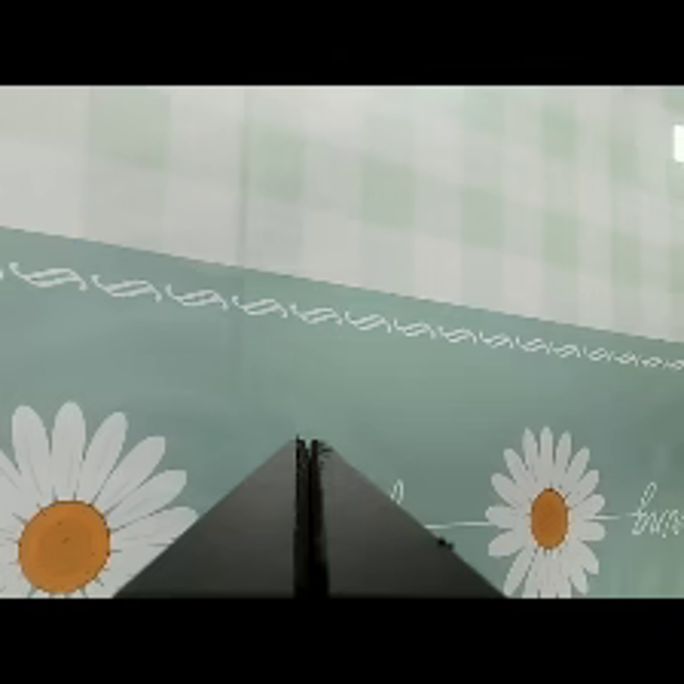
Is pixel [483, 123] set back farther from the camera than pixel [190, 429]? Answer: Yep
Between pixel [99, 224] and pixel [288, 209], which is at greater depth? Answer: Pixel [288, 209]
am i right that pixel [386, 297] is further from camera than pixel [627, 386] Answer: Nope
